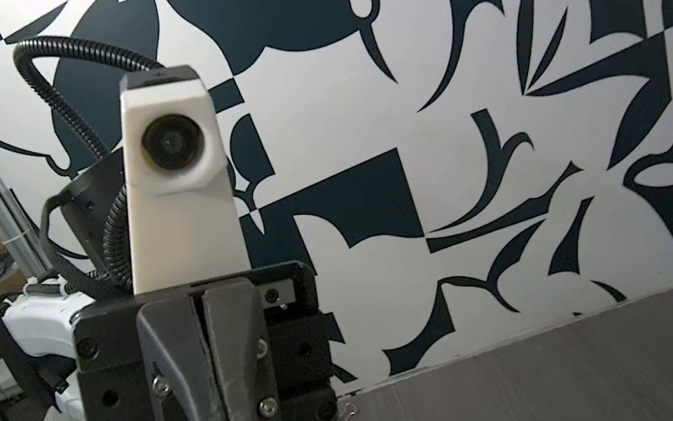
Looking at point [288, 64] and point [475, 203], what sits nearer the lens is point [288, 64].
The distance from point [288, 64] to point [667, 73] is 18.5 inches.
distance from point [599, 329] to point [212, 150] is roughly 26.1 inches
